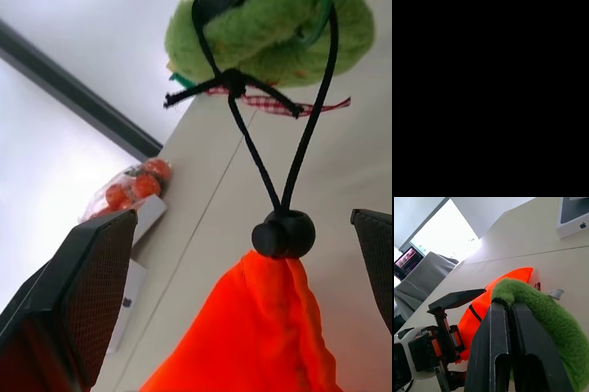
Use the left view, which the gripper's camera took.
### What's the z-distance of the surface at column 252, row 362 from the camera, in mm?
107

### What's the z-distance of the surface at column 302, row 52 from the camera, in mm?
119

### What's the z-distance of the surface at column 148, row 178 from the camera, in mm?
486

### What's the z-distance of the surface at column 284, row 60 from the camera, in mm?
123

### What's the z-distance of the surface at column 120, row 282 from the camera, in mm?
86

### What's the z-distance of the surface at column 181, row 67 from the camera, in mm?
127

